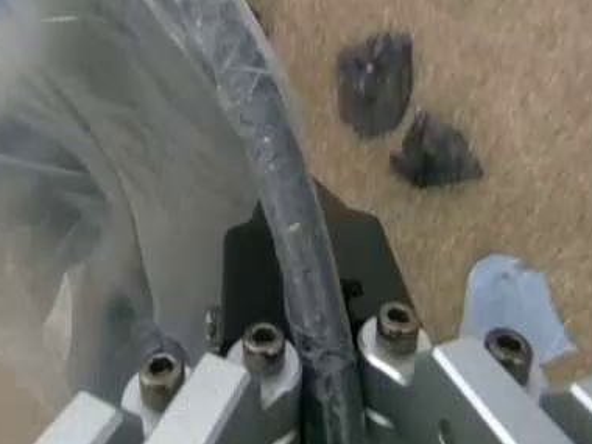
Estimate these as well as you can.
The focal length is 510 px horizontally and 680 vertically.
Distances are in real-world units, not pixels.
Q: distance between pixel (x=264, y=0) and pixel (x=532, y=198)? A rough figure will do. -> 24 cm
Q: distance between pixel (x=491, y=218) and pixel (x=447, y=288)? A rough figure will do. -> 4 cm
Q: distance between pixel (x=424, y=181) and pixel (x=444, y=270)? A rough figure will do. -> 5 cm
